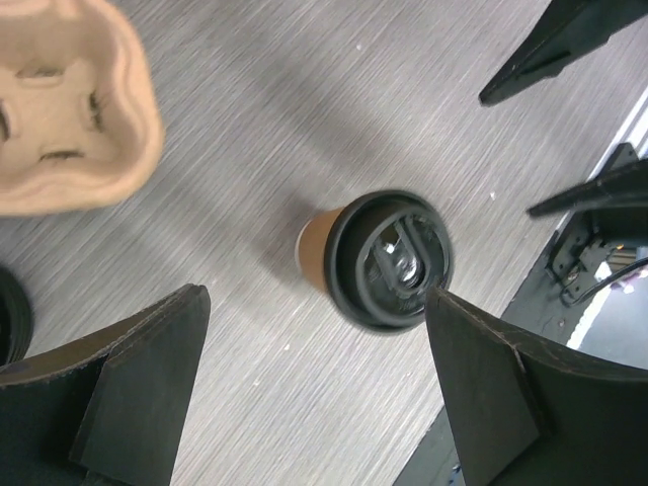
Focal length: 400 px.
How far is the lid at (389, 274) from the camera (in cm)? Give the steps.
Real size ≈ 8.1 cm
Edges: (385, 191), (393, 330)
Apparent size = √((393 - 385)² + (330 - 191)²) = 139 px
Depth = focal length × real size / apparent size = 400 × 8.1 / 139 = 23.3 cm
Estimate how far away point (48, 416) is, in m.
0.062
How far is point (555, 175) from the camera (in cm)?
43.6
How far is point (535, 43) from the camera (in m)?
0.168
